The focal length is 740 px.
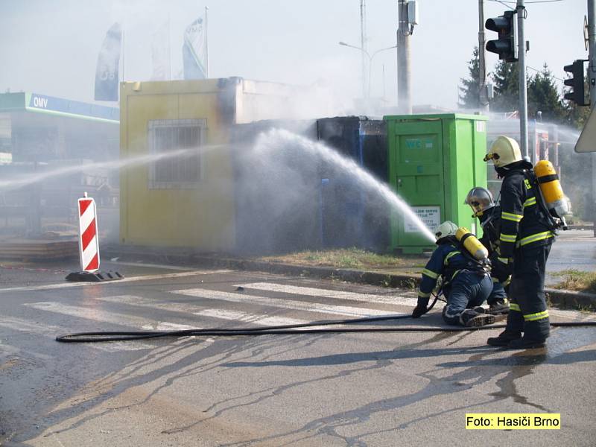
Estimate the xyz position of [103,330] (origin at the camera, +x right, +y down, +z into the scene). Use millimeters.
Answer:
(-1831, 1009, 6957)

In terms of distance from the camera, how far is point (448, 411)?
173 inches

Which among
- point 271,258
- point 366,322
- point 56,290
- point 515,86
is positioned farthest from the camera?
point 515,86

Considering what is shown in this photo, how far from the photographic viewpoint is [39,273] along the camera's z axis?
450 inches

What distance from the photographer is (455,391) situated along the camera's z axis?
4785 millimetres

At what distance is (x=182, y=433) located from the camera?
164 inches

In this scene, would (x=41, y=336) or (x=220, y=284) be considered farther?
(x=220, y=284)

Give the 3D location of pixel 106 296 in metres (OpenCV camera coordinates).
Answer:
(-2.34, 0.89, 9.02)

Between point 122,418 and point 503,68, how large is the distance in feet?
120

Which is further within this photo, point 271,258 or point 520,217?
point 271,258

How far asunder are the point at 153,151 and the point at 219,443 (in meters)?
10.4

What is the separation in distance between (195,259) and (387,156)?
3603mm

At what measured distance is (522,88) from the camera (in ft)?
34.0

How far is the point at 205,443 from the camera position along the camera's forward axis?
4.00 meters

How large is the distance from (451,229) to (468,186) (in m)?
4.61

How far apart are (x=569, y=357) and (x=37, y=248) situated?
1009 centimetres

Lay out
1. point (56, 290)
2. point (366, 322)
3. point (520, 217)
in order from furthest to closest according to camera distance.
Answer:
point (56, 290), point (366, 322), point (520, 217)

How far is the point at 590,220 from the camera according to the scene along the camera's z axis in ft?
74.1

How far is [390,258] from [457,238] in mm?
4160

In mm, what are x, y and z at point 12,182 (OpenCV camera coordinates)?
(-7712, -1116, 19906)

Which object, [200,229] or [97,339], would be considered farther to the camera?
[200,229]

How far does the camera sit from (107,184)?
31.6 m

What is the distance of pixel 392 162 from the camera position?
456 inches
